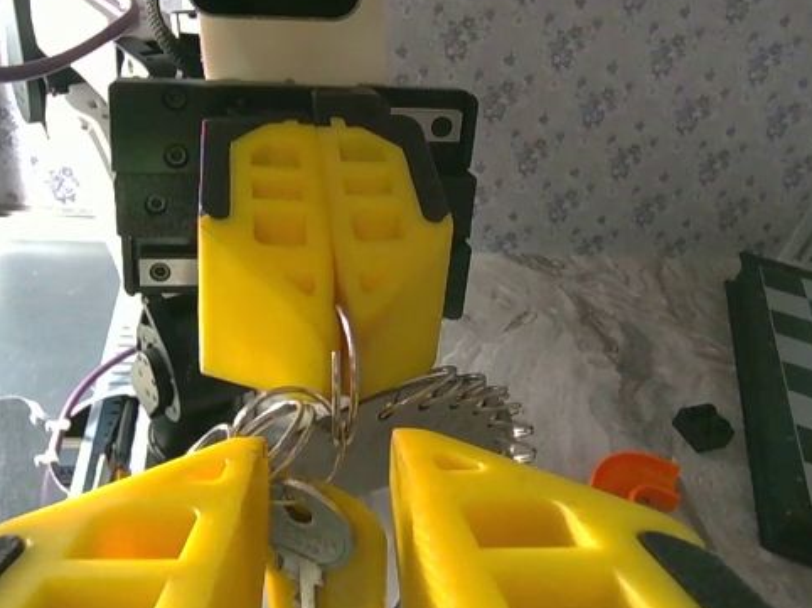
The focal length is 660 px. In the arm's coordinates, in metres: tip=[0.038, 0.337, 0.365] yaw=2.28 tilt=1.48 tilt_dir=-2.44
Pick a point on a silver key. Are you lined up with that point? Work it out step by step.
Silver key: pixel (310, 536)
Where the gripper would land if it went straight down: (320, 538)
Offset right in the picture ≈ -0.002 m
Offset up in the picture ≈ 0.001 m
Picture right, in the arm's axes = (cos(yaw), sin(yaw)) = (cos(2.28), sin(2.28)) = (-0.651, 0.759)
Picture up, in the arm's axes = (-sin(yaw), cos(yaw)) = (-0.759, -0.651)
Move = offset right × picture right + offset up × picture up = -0.002 × (-0.651, 0.759) + 0.001 × (-0.759, -0.651) = (0.001, -0.002) m
Goal = tip + move = (0.038, 0.337) + (0.001, -0.002) = (0.039, 0.335) m
Length of the move = √(0.001² + (-0.002)²) = 0.002 m
Lined up (within 0.02 m)? 0.002 < 0.02, so yes
